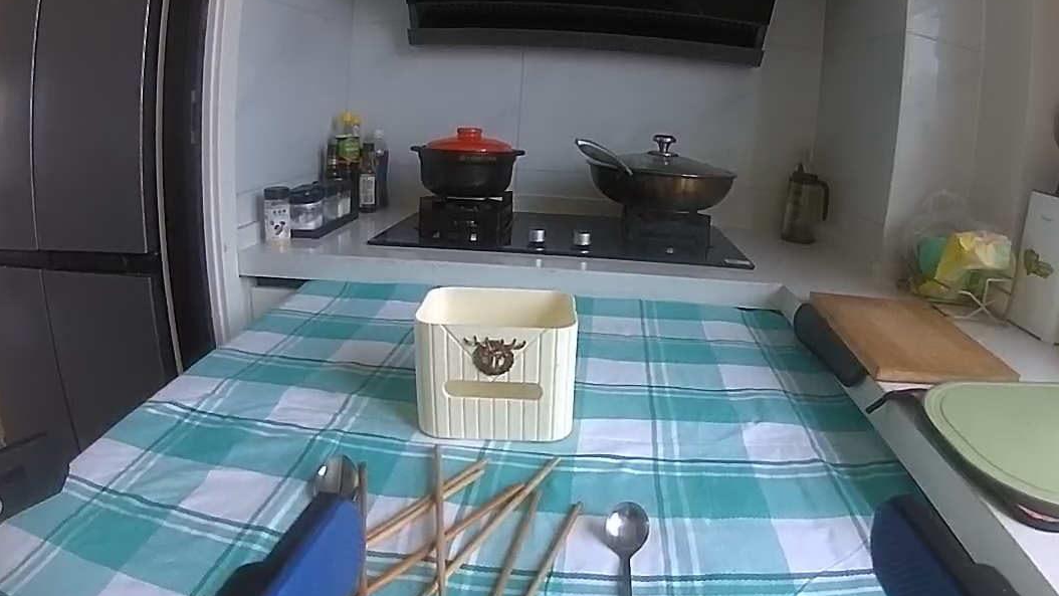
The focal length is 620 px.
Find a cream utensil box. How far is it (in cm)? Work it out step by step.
Pixel: (493, 355)
Opposite edges: (415, 361), (575, 366)
Span in the image = sqrt((575 - 415)^2 + (366 - 361)^2) = 160 px
Actual span: about 15.9 cm
Distance from the camera = focal length * actual span / span in the image = 620 * 15.9 / 160 = 61.6 cm
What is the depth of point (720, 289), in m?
1.089
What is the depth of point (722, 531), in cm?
50.4
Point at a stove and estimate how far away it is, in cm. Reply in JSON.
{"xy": [443, 223], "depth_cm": 127.4}
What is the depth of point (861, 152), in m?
1.270
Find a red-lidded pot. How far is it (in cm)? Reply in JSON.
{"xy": [465, 164], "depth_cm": 124.6}
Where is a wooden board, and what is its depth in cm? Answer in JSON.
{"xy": [901, 341], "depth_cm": 76.9}
